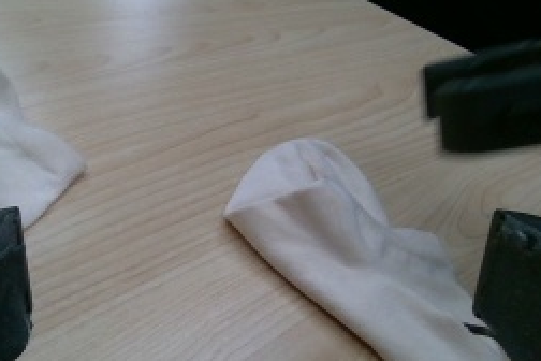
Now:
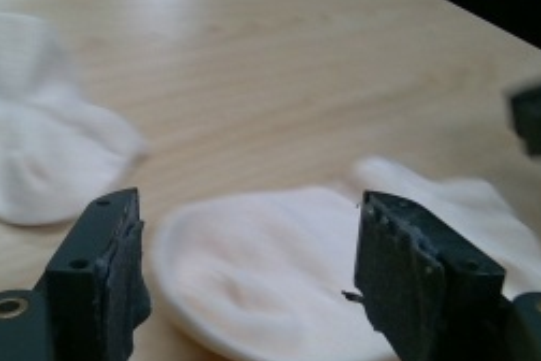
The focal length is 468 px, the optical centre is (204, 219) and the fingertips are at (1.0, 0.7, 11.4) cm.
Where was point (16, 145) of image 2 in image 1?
out of view
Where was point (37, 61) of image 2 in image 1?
out of view
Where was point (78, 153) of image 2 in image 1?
[15, 174]
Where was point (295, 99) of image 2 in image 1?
[239, 115]
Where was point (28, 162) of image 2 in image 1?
out of view
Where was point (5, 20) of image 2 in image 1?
out of view
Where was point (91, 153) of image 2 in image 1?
[28, 174]
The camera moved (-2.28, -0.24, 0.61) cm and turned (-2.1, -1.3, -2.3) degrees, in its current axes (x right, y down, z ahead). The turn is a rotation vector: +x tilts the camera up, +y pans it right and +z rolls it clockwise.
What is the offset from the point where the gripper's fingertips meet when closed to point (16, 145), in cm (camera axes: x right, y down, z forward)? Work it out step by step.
Same point in image 1: out of view, so can't triangulate
Depth ≈ 17.6 cm
Right of the camera = (x - centre x) * depth / focal length = (16 - 204) * 17.6 / 468 = -7.1 cm
Down from the camera = (y - centre y) * depth / focal length = (145 - 219) * 17.6 / 468 = -2.8 cm
Offset = (right, down, depth) - fingertips = (-7.1, -2.8, 17.6) - (1.0, 0.7, 11.4) = (-8.1, -3.5, 6.2) cm
Between the fingers? no
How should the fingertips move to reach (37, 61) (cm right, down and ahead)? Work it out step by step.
Same point in image 1: out of view, so can't triangulate
Depth ≈ 19.6 cm
Right of the camera = (x - centre x) * depth / focal length = (37 - 204) * 19.6 / 468 = -7.0 cm
Down from the camera = (y - centre y) * depth / focal length = (61 - 219) * 19.6 / 468 = -6.6 cm
Offset = (right, down, depth) - fingertips = (-7.0, -6.6, 19.6) - (1.0, 0.7, 11.4) = (-8.0, -7.3, 8.2) cm
Between the fingers? no
